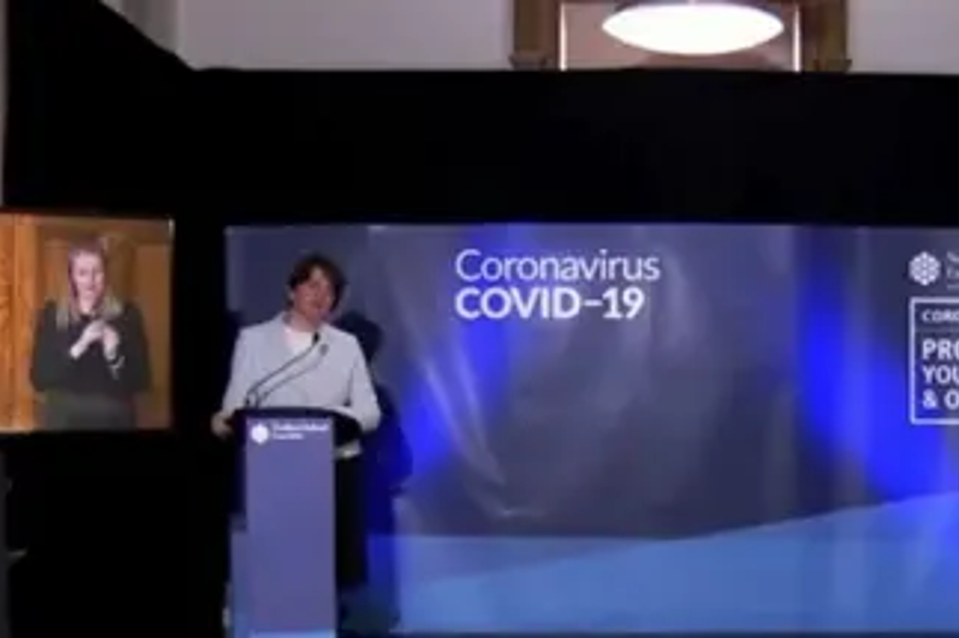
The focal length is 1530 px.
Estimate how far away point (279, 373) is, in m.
5.566
